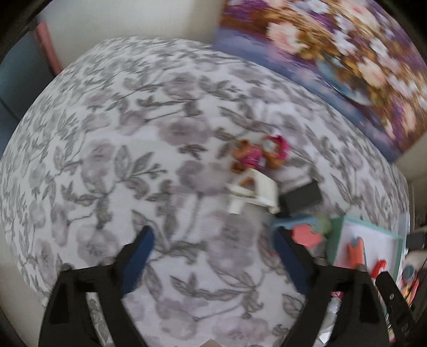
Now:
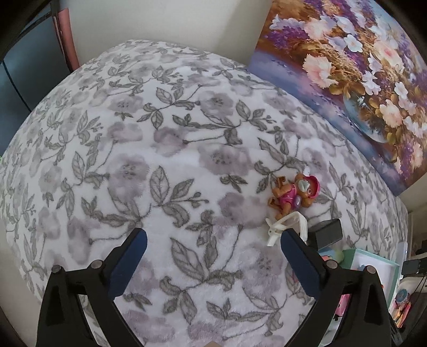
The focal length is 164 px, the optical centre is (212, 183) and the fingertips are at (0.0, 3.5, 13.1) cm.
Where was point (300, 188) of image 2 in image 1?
[263, 149]
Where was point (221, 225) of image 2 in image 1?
[180, 194]
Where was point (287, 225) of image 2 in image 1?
[249, 189]
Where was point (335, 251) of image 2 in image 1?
[319, 219]
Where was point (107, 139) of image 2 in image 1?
[81, 130]
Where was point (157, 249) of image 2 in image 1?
[121, 223]
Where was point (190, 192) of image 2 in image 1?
[149, 165]
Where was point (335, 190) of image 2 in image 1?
[315, 154]
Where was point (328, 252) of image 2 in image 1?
[309, 220]
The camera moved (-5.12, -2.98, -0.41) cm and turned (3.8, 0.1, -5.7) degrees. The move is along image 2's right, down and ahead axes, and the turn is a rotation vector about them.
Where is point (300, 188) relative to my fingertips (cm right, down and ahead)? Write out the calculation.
Match in image 1: (263, 149)
Lens distortion: too large to triangulate
Depth by eye ≈ 19.6 cm
Right of the camera ≈ 11.7 cm
Down from the camera ≈ 0.7 cm
From the fingertips = (right, down, depth) − fingertips = (11.7, 0.7, 19.6) − (0.0, 3.5, 13.1) = (11.7, -2.8, 6.5) cm
Between the fingers? no
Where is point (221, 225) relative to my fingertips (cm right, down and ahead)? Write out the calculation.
Match in image 1: (180, 194)
Lens distortion: small
Without the rotation = (180, 194) rotated by (-3.8, -0.1, 5.7) degrees = (178, 202)
Parallax in x = 178 − 221 = -43 px
Pixels from centre = 178 − 212 = -34 px
Depth = (focal length × move right − pixels from centre × move ahead) ÷ parallax = (164 × (-5.12) − (-34) × (-0.41)) ÷ (-43) = (-839.68 − 13.94) ÷ (-43) = -853.62 ÷ (-43) = 19.9 cm
Right of the camera = (x − centre x) × depth ÷ focal length = (221 − 212) × 19.9 ÷ 164 = 1.1 cm
Down from the camera = (y − centre y) × depth ÷ focal length = (225 − 183) × 19.9 ÷ 164 = 5.1 cm
From the fingertips = (right, down, depth) − fingertips = (1.1, 5.1, 19.9) − (0.0, 3.5, 13.1) = (1.1, 1.6, 6.8) cm
Between the fingers? no
